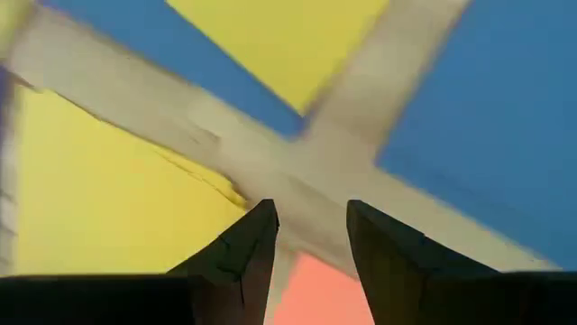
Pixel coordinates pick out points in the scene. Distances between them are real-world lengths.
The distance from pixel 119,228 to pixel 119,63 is 147 mm.
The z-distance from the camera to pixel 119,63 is 237 mm.
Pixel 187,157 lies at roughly 232 mm from the camera.
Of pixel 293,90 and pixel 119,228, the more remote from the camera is pixel 119,228.
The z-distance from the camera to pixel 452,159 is 170 mm.
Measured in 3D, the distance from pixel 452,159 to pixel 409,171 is 24 mm.
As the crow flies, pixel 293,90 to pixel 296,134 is 29 mm.
